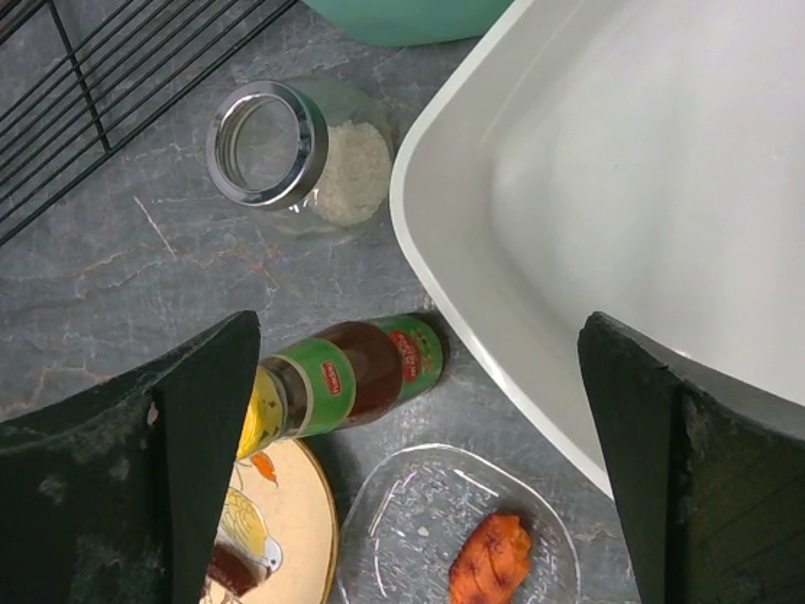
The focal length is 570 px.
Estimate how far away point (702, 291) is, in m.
0.32
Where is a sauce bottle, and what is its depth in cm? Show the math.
Location: (342, 378)
Opposite edges: (323, 331), (350, 425)
Size in pixels = sqrt((350 - 323)**2 + (425 - 331)**2) = 98 px
True size ~ 4.5 cm
Distance = focal length * true size / size in pixels = 570 * 4.5 / 98 = 26.2 cm
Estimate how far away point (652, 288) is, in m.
0.33
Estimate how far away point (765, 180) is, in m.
0.31
